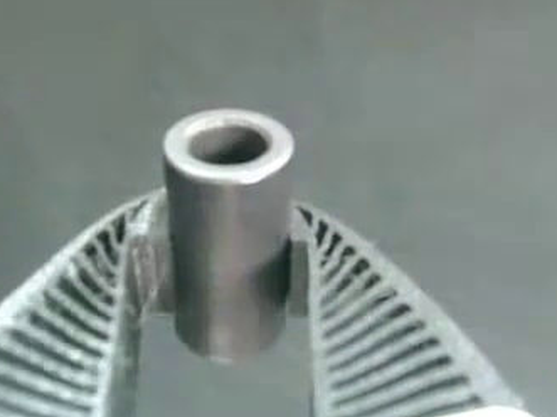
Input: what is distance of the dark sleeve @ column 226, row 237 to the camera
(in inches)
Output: around 4.4 in
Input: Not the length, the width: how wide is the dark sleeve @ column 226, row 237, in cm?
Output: around 1.9 cm
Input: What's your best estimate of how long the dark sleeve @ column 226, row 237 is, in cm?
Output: around 4.2 cm
